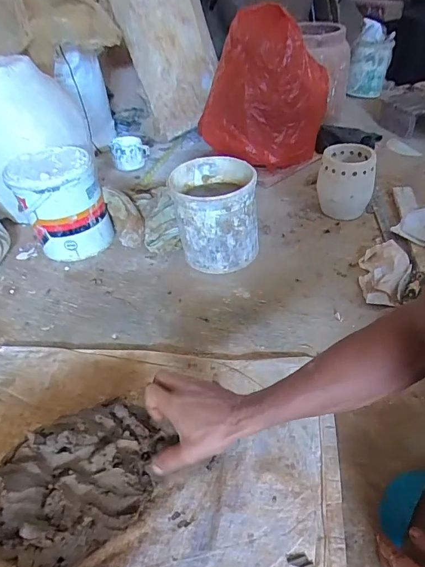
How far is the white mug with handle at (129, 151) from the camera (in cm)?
125.0
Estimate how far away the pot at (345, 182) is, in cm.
97.8
